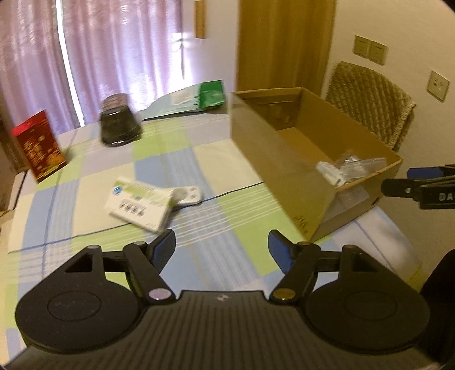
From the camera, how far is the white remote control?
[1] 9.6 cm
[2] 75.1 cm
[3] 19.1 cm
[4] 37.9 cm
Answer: 4
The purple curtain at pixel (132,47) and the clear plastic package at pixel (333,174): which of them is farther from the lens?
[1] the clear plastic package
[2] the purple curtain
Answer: 2
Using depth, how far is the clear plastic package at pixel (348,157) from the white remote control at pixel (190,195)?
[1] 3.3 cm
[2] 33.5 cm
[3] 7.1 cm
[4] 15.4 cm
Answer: 2
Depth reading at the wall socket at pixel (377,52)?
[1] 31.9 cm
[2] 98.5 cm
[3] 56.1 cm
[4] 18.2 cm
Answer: 3
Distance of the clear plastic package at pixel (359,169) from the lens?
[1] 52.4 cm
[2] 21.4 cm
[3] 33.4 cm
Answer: 3
